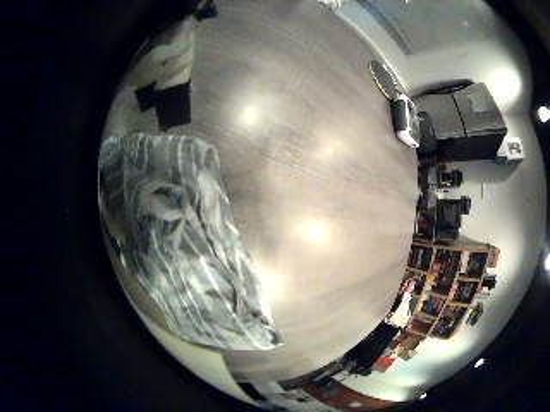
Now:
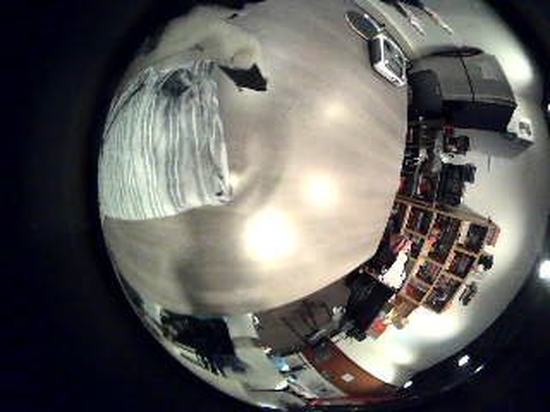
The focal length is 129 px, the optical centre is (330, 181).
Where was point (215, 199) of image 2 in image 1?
[268, 343]
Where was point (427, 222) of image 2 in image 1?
[427, 258]
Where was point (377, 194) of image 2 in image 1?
[397, 264]
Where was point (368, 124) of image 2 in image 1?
[394, 203]
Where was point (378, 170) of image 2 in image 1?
[399, 243]
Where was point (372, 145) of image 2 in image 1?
[396, 222]
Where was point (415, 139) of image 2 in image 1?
hidden
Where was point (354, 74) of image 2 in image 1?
[384, 149]
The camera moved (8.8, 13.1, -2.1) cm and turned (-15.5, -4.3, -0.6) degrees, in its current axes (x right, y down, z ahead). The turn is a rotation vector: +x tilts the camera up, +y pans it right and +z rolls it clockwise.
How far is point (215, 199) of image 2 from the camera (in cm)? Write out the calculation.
Match in image 1: (268, 343)
Lens distortion: too large to triangulate
Depth ~ 13.4 cm
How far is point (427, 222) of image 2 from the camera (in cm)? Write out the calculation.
Match in image 1: (427, 258)
Lens distortion: too large to triangulate
Depth ~ 166.9 cm
